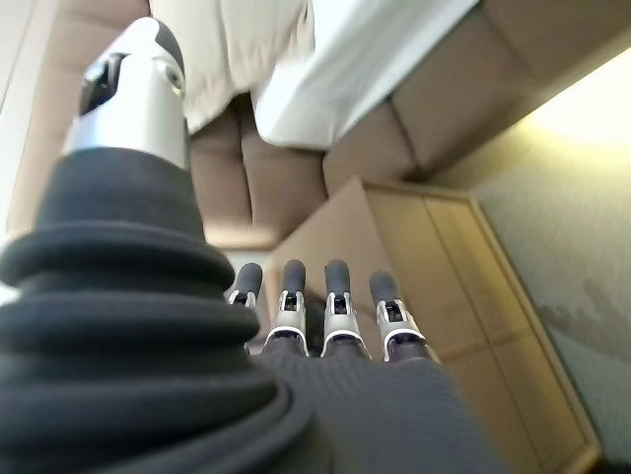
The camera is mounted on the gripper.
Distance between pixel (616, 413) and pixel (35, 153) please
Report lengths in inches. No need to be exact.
41 inches.
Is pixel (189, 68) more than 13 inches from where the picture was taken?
Yep.
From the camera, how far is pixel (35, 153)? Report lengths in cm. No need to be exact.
57 centimeters.
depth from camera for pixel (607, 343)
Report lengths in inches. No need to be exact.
19 inches.
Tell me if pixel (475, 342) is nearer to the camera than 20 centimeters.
Nope.
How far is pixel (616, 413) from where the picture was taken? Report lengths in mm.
475 millimeters.
